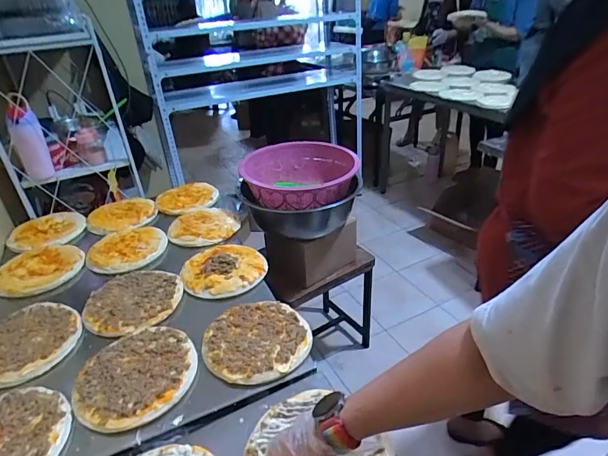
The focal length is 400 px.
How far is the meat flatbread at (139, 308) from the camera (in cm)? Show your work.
Edges: (82, 318), (183, 285)
Real size: about 24.0 cm
Size in the image = sqrt((183 - 82)^2 + (318 - 285)^2) = 106 px
Depth = focal length * real size / size in the image = 400 * 24.0 / 106 = 90.6 cm
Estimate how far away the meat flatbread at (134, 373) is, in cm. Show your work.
Edges: (74, 413), (196, 348)
Real size: about 24.8 cm
Size in the image = sqrt((196 - 74)^2 + (413 - 348)^2) = 138 px
Depth = focal length * real size / size in the image = 400 * 24.8 / 138 = 71.9 cm
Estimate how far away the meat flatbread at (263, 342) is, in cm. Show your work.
Edges: (201, 342), (312, 342)
Real size: about 21.1 cm
Size in the image = 312 - 201 = 111 px
Depth = focal length * real size / size in the image = 400 * 21.1 / 111 = 76.0 cm
